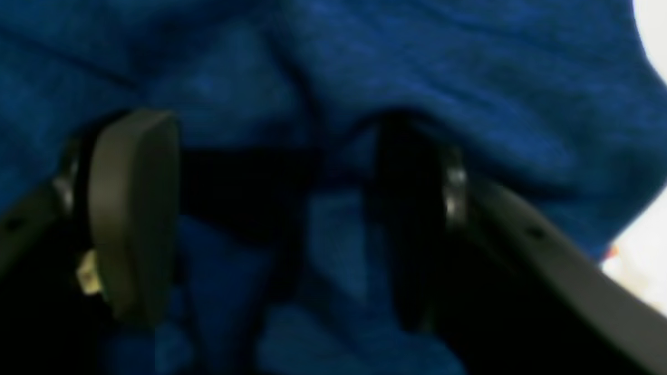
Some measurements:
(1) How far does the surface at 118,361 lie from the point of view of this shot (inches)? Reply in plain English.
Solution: From the lens, the surface at 118,361 is about 4.3 inches away.
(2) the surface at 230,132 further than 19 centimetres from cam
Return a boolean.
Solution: false
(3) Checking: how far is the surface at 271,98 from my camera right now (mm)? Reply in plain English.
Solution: The camera is separated from the surface at 271,98 by 108 millimetres.
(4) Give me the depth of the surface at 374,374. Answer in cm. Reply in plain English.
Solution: The surface at 374,374 is at a depth of 11.8 centimetres.
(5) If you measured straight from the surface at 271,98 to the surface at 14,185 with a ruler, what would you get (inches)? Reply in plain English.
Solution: A straight line from the surface at 271,98 to the surface at 14,185 would be 2.4 inches long.
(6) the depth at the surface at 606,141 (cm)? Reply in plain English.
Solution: The z-distance from the camera to the surface at 606,141 is 11.7 centimetres.
